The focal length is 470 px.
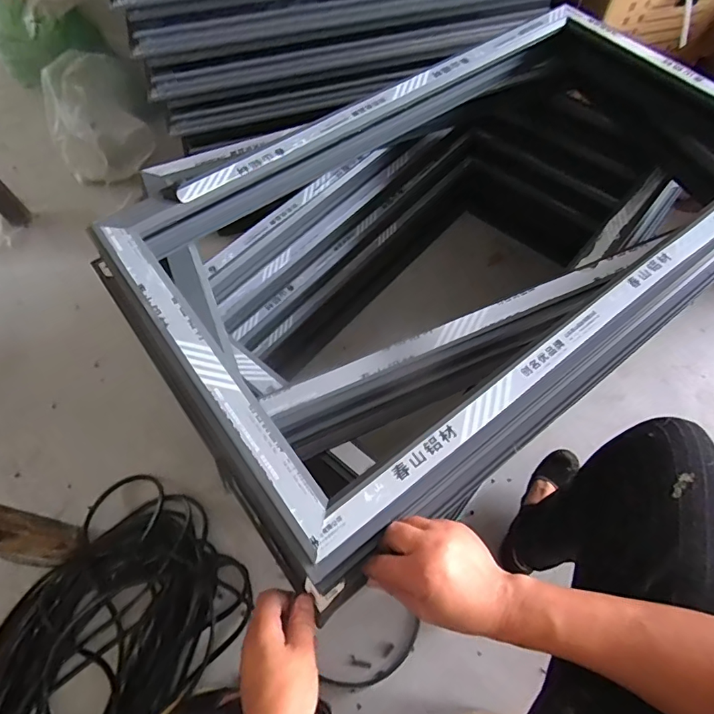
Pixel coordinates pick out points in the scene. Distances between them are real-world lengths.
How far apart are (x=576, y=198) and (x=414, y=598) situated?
3.262 feet

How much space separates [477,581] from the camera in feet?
1.291

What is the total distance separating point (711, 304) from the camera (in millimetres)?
1074

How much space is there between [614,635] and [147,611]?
81.9cm

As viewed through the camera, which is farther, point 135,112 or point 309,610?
point 135,112

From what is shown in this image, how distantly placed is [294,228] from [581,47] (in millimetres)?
607

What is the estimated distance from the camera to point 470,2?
1.027m

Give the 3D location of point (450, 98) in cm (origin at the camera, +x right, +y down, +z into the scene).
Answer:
(16.0, -43.6, 77.9)

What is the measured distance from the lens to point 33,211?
138.6 centimetres

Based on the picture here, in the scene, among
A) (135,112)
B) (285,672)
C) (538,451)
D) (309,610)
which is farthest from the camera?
(135,112)

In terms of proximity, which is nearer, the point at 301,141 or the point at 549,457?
the point at 301,141

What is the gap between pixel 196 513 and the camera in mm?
955

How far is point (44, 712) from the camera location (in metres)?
0.833

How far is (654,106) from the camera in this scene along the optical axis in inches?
30.04

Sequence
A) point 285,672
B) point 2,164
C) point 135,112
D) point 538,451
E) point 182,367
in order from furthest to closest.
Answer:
point 2,164 > point 135,112 > point 538,451 > point 182,367 > point 285,672

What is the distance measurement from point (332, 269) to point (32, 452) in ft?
2.474

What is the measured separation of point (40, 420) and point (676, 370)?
144.5 cm

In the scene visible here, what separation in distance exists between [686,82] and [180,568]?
1.170 m

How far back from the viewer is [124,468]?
1.048 m

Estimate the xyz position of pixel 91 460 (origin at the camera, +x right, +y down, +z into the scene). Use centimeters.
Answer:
(-56.1, 22.1, 106.4)

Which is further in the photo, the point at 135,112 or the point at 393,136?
the point at 135,112

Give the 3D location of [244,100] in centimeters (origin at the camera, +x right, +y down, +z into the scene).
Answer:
(-25.5, -59.3, 111.0)

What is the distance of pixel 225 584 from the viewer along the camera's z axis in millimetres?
877
